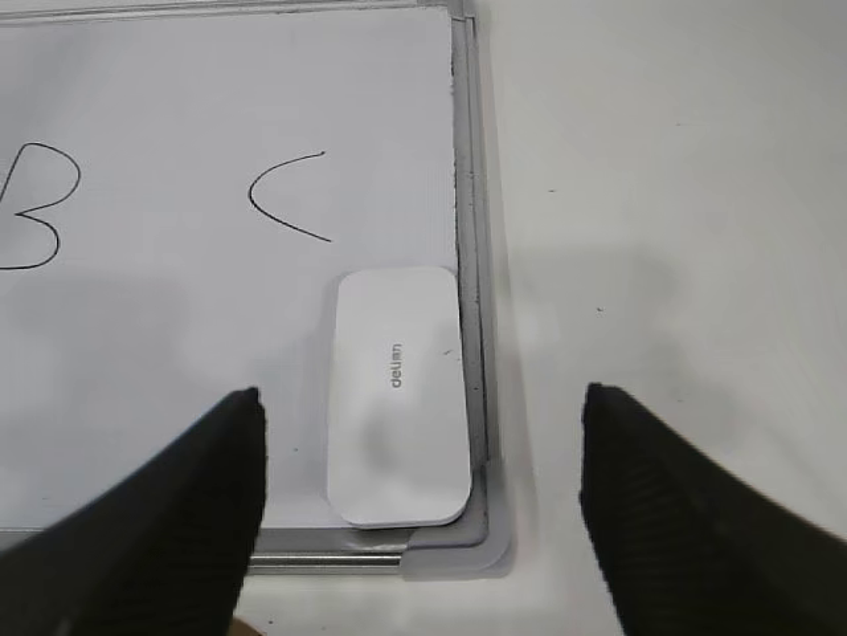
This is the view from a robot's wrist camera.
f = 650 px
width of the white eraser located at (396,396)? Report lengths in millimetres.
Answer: Approx. 58 millimetres.
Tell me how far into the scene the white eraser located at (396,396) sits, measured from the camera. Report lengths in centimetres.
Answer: Approx. 27.9 centimetres.
